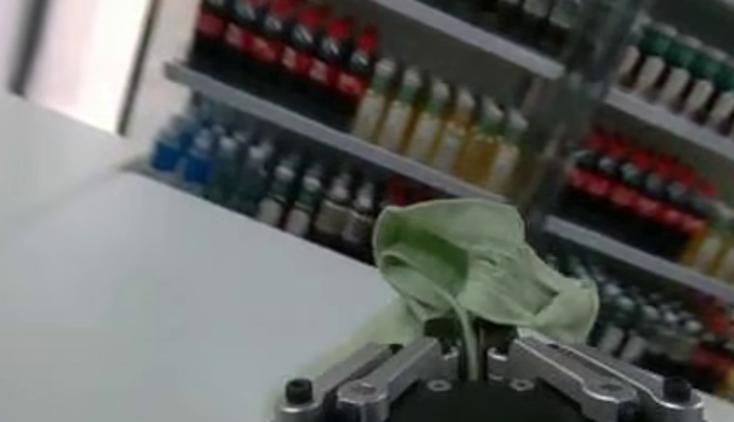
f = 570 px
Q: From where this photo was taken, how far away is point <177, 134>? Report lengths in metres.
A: 1.42m
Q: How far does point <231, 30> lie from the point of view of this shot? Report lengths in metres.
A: 1.30m
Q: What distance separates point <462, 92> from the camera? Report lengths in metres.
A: 1.40m
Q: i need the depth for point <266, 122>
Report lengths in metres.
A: 1.55m
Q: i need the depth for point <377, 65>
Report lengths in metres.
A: 1.35m
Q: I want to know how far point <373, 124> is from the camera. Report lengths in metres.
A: 1.37m
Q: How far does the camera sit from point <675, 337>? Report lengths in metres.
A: 1.45m
